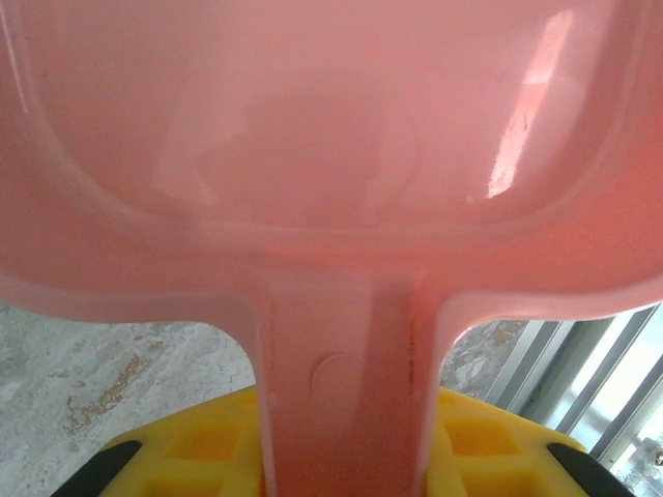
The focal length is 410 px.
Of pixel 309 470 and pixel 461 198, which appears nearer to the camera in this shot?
pixel 309 470

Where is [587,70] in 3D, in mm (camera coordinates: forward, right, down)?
(83, 52, -37)

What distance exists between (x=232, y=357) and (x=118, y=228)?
148 mm

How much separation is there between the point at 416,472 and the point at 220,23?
87 mm

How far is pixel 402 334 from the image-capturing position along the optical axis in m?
0.059

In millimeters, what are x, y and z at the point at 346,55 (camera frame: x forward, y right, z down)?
(80, 2, -38)

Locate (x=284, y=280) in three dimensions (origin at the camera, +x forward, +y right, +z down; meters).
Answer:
(0.061, -0.008, 0.005)

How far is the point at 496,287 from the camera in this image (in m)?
0.061

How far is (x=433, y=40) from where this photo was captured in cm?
8.0

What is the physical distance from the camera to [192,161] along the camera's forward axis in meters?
0.084

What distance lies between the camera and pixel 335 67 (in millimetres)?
81

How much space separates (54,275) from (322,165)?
0.167 feet

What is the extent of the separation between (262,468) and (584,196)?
0.256 ft

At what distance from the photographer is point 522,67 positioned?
3.23 inches

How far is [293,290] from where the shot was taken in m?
0.059

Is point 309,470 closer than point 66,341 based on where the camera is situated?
Yes

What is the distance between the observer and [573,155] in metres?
0.084

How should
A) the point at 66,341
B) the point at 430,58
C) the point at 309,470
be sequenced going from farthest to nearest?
the point at 66,341 > the point at 430,58 > the point at 309,470

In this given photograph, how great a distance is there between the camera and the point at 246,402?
0.076 metres

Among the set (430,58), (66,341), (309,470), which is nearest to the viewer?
(309,470)

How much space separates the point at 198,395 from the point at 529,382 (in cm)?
18.1

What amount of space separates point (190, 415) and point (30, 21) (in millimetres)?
80

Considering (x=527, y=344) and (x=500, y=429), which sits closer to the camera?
(x=500, y=429)
